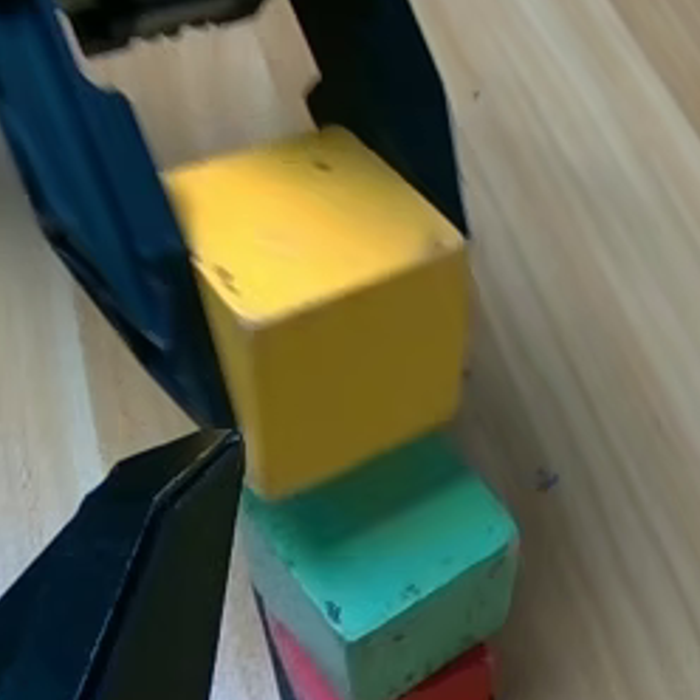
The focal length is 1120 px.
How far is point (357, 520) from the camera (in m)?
0.218
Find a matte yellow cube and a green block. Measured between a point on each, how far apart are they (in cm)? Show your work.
Matte yellow cube: pixel (331, 272), depth: about 17.5 cm
Green block: pixel (388, 563), depth: about 21.3 cm
Gap in the image plane: about 5.1 cm
Depth gap = 21.3 - 17.5 = 3.8 cm
Straight-line distance = sqrt(gap in the image plane^2 + depth gap^2) = sqrt(5.1^2 + 3.8^2) = 6.4 cm
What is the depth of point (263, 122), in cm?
39.1
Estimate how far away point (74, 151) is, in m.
0.168
